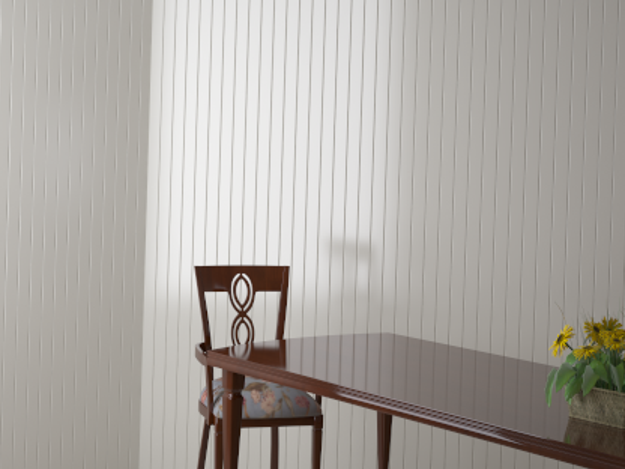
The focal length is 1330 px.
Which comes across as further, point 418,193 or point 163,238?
point 163,238

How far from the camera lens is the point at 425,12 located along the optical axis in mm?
4994

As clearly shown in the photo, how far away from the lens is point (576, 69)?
4843 millimetres

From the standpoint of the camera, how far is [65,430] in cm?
524

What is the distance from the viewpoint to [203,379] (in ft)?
17.6

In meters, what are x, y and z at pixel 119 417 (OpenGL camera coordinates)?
(-0.78, -0.73, -5.40)

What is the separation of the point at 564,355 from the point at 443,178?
0.78m

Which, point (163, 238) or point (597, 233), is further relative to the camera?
point (163, 238)

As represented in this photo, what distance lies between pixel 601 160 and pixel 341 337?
126cm

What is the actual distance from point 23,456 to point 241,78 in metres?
1.69

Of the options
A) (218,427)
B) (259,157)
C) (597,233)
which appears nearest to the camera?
(218,427)

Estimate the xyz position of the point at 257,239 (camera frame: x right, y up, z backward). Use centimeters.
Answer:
(-22, -2, -526)

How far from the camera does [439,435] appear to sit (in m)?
5.09

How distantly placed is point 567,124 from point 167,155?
1592mm

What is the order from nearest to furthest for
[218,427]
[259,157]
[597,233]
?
[218,427] → [597,233] → [259,157]

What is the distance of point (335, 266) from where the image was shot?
5170mm

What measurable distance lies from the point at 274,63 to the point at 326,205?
59 centimetres

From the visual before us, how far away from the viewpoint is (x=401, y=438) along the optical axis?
16.8ft

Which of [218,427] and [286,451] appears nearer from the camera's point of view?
[218,427]

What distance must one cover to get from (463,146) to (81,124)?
1.48m

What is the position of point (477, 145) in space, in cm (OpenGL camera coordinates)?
(61, 34, -497)

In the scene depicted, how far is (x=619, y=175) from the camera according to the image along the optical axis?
4823 millimetres

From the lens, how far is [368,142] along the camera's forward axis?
5096 millimetres
